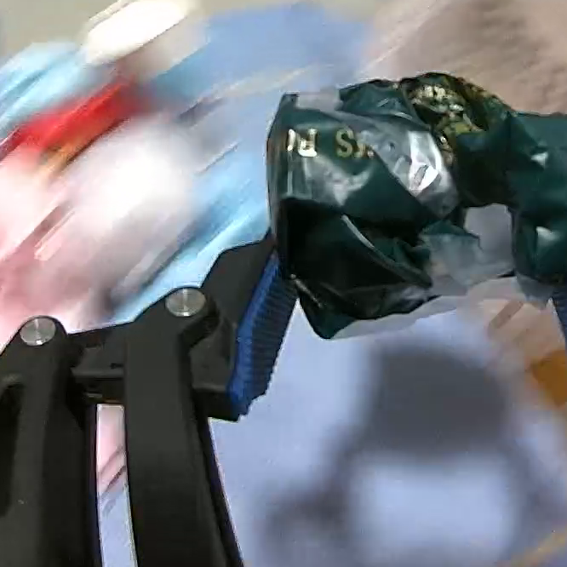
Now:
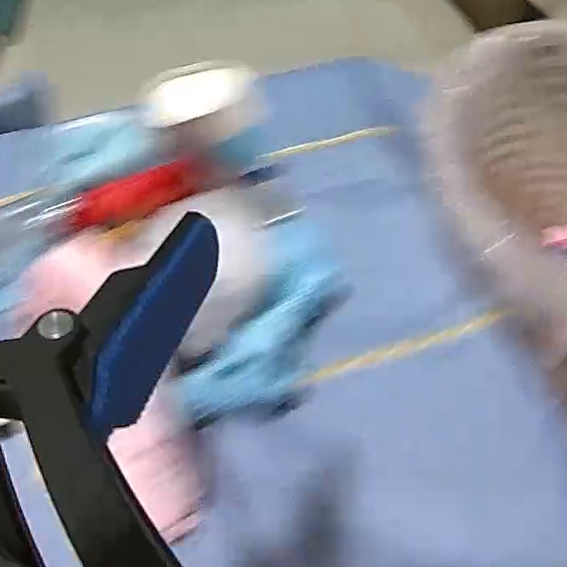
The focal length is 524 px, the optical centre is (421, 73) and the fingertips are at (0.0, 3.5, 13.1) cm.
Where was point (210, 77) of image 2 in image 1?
[154, 8]
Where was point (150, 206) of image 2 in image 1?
[82, 139]
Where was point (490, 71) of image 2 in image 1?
[433, 16]
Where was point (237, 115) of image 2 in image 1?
[177, 45]
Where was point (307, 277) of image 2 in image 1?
[239, 210]
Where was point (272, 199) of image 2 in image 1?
[209, 136]
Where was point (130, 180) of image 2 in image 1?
[63, 112]
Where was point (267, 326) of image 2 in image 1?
[196, 259]
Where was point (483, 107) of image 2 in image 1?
[424, 53]
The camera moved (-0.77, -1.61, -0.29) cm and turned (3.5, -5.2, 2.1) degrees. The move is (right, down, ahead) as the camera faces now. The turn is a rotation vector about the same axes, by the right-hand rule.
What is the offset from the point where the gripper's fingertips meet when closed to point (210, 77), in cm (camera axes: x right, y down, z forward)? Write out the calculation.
Match in image 1: (154, 8)
Lens distortion: too large to triangulate
Estimated depth: about 26.5 cm
Right of the camera: about -11.3 cm
Down from the camera: about 0.2 cm
Offset = (right, down, depth) - fingertips = (-11.3, 0.2, 26.5) - (0.0, 3.5, 13.1) = (-11.3, -3.3, 13.4) cm
Between the fingers? no
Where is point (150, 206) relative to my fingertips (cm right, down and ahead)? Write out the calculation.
Match in image 1: (82, 139)
Lens distortion: too large to triangulate
Estimated depth: about 22.3 cm
Right of the camera: about -13.1 cm
Down from the camera: about 6.4 cm
Offset = (right, down, depth) - fingertips = (-13.1, 6.4, 22.3) - (0.0, 3.5, 13.1) = (-13.1, 2.9, 9.2) cm
Between the fingers? no
